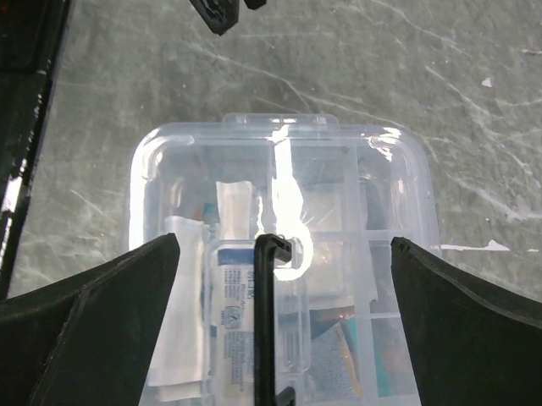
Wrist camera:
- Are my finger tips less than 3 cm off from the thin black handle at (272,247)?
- yes
